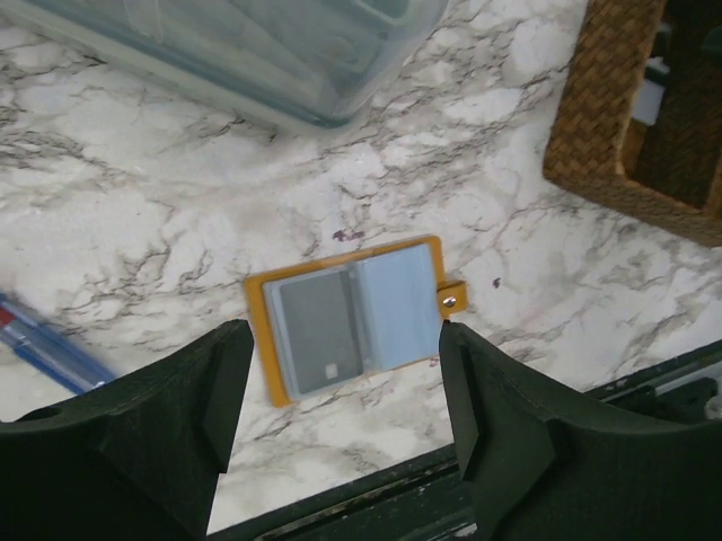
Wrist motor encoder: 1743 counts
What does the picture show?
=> Two dark gripper fingers reach toward an open tan-edged holder on a marbled surface, with a clear plastic container, a brown woven basket and a blue pen-like item around it.
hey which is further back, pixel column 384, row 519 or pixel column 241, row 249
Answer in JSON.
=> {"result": "pixel column 384, row 519"}
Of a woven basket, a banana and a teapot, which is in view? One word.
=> Basket
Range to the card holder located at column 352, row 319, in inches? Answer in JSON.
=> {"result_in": 13.4}
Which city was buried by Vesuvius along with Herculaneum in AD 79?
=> Pompeii
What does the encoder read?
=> 1743 counts
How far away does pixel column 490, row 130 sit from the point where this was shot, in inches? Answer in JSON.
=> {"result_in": 14.5}
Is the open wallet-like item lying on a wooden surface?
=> No, it is lying on a white marble-patterned surface.
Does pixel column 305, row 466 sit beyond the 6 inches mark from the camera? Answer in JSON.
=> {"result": true}
